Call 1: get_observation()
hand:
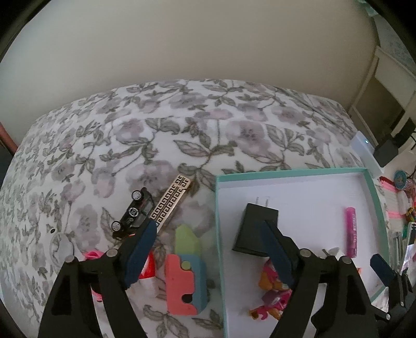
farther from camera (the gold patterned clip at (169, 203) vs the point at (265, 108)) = The point at (265, 108)
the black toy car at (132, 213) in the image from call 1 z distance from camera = 6 inches
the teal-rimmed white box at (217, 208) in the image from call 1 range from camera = 6 inches
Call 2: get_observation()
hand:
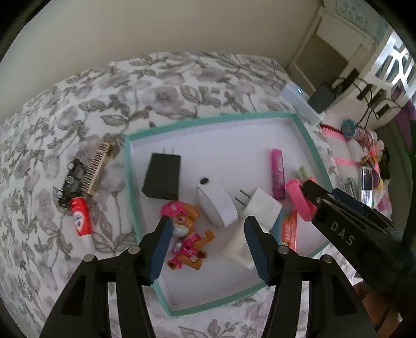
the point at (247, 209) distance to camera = 7 inches
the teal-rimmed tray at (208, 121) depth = 9 inches
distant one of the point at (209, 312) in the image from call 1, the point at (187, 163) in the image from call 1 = The point at (187, 163) in the image from call 1
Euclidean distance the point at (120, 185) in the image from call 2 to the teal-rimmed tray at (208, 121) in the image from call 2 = 6 inches
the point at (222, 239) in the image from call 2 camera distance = 7 inches
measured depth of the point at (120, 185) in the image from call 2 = 8 inches
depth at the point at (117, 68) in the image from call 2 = 11 inches
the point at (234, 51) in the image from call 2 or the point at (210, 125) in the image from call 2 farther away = The point at (234, 51) in the image from call 2
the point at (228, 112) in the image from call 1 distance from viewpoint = 11 inches
